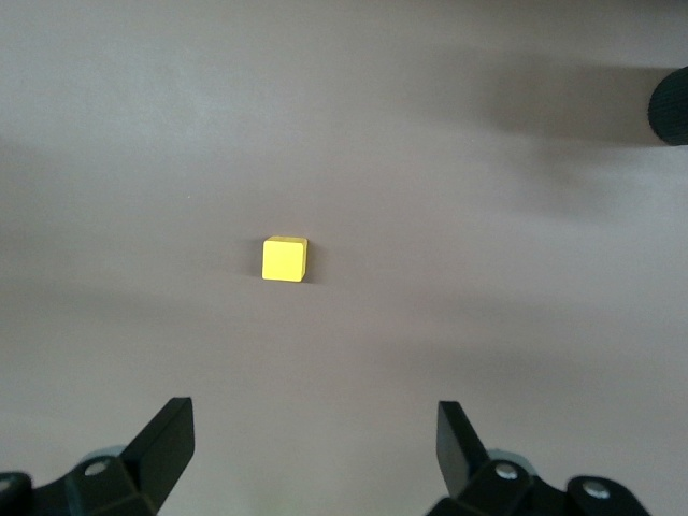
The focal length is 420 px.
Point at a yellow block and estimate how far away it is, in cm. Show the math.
Position in the image: (286, 259)
Opposite edges: (261, 258), (307, 260)
Size in pixels = sqrt((307 - 261)**2 + (260 - 258)**2) = 46 px
Real size ~ 5.7 cm
Distance = focal length * real size / size in pixels = 420 * 5.7 / 46 = 52.0 cm
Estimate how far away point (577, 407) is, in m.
0.601
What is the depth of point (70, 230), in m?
0.563
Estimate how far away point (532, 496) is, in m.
0.099
